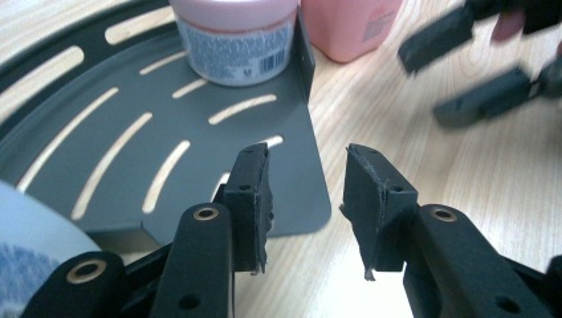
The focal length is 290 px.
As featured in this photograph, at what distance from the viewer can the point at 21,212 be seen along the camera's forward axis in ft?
0.277

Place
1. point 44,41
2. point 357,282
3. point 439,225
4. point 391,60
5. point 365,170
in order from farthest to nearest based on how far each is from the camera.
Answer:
point 391,60
point 44,41
point 357,282
point 365,170
point 439,225

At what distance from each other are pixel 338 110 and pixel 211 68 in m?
0.103

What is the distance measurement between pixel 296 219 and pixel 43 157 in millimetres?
171

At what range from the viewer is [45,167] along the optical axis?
0.184m

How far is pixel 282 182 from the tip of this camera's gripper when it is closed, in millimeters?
75

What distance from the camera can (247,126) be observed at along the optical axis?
21.1 cm

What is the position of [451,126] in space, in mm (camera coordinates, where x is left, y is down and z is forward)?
(-84, -16, 142)

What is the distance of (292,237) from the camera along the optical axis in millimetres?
170

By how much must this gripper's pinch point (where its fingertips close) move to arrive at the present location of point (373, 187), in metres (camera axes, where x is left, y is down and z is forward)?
(-0.016, 0.000, -0.034)

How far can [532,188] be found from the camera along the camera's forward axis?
0.648ft

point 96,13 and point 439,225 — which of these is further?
point 96,13

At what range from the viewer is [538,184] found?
0.200 metres

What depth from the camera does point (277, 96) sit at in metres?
0.228

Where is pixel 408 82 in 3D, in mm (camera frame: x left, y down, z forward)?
(-111, -66, 248)

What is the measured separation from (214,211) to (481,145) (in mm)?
222

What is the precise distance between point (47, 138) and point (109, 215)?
8.0cm

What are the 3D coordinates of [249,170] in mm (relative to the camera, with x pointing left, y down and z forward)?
(9, 3, 87)

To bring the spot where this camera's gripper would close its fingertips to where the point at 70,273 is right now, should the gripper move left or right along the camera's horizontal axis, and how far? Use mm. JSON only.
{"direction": "left", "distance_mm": 50}

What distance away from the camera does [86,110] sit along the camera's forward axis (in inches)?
8.29

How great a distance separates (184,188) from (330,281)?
0.339ft

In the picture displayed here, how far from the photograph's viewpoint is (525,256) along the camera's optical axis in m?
0.172

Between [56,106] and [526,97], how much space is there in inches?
11.35

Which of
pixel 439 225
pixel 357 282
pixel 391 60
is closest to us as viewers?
pixel 439 225

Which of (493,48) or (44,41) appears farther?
(493,48)

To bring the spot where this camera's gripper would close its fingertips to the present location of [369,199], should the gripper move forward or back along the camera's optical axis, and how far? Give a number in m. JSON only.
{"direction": "back", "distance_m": 0.031}

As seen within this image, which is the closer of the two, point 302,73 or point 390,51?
point 302,73
